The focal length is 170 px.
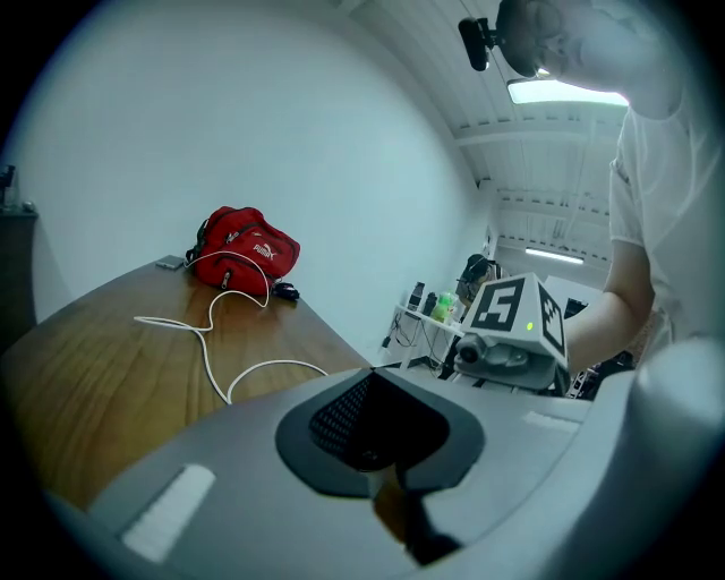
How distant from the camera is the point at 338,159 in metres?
0.825

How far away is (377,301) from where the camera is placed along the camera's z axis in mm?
1328

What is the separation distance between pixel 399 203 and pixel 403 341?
3.975 feet

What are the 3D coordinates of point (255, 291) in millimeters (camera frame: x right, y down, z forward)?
(-362, 13, 504)

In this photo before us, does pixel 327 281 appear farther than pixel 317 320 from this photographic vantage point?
Yes

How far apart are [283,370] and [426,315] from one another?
1.370m

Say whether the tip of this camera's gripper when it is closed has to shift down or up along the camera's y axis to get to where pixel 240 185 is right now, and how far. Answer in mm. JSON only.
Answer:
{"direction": "up", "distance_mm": 503}

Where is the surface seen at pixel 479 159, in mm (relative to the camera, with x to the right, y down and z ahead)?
(1579, -1793, 1785)

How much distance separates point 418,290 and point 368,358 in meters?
0.735

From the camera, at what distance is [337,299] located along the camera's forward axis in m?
1.079

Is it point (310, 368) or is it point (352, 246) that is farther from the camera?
point (352, 246)

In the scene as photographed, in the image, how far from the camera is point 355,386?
0.087 m

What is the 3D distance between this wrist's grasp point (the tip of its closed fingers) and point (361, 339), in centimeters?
126.8

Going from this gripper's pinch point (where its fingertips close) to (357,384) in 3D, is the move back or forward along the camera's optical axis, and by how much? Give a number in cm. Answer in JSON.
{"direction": "back", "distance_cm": 2.0}

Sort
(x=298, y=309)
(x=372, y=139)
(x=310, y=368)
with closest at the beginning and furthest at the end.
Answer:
1. (x=310, y=368)
2. (x=298, y=309)
3. (x=372, y=139)

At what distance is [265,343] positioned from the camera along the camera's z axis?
0.296m

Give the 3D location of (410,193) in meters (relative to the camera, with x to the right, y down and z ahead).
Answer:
(0.358, -0.764, 1.254)

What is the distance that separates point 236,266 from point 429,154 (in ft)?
5.706

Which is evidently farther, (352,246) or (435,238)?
(435,238)

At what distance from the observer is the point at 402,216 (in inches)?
49.83

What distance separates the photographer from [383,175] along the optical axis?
1.045 m

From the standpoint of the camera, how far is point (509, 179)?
1.875 m

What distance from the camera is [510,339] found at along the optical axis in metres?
0.106

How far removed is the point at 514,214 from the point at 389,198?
3.023 meters

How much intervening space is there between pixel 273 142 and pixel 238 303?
2.476 feet

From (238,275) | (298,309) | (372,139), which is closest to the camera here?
(238,275)

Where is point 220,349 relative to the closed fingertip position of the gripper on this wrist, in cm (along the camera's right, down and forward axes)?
(-24.3, 4.7, 10.9)
